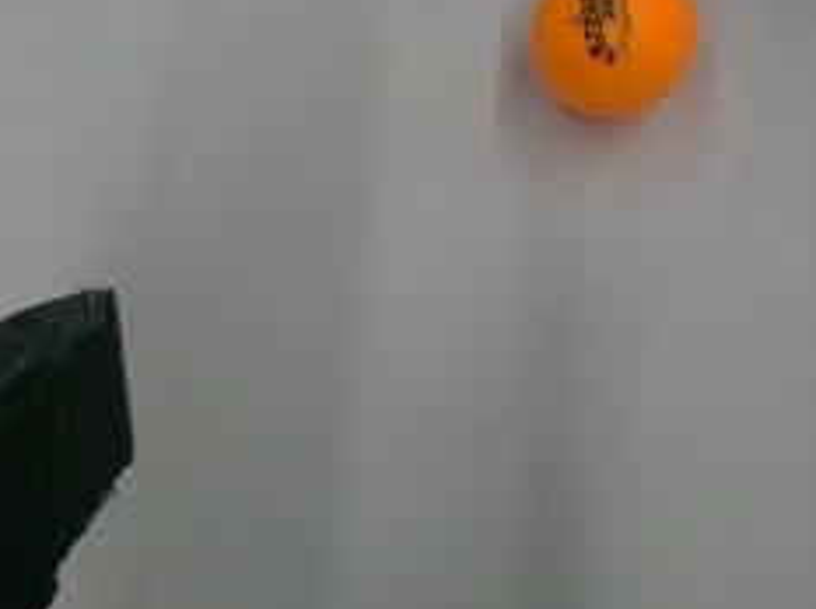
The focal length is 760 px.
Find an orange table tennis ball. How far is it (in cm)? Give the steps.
Position in the image: (614, 40)
Edge pixels: (534, 33), (695, 33)
Apparent size = 695 − 534 = 161 px
True size ≈ 3.7 cm
Depth = focal length × true size / apparent size = 760 × 3.7 / 161 = 17.5 cm
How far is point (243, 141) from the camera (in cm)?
22.9
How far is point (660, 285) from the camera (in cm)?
19.7
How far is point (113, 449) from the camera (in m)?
0.08
